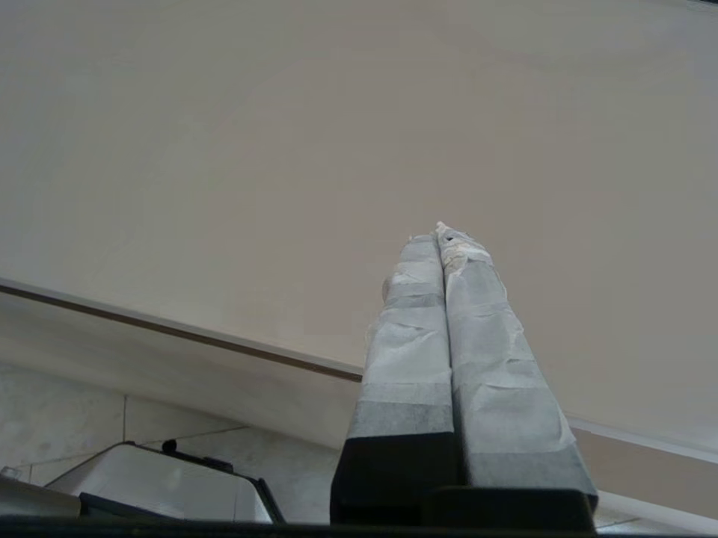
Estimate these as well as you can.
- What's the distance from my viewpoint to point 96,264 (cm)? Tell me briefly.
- In this image, the depth of point 96,264 is roughly 22.8 cm.
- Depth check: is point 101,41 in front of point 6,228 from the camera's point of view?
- No.
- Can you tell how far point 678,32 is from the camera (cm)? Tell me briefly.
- From the viewpoint of this photo, point 678,32 is 25.6 cm away.
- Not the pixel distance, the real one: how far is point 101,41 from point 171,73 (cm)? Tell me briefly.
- As the crow flies, point 101,41 to point 171,73 is 4.9 cm.
